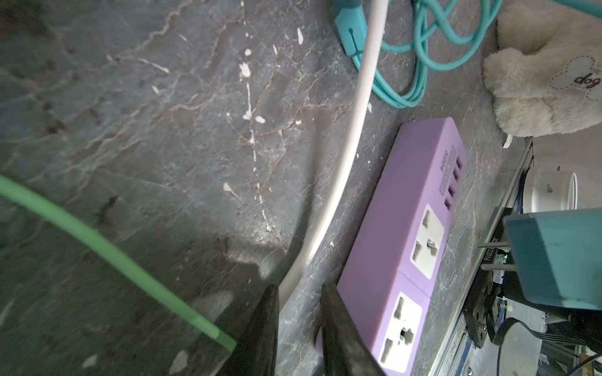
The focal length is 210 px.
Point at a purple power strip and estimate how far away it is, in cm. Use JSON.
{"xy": [385, 290], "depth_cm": 10.6}
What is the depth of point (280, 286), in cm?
10.5
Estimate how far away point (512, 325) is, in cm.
32.8
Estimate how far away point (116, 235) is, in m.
0.069
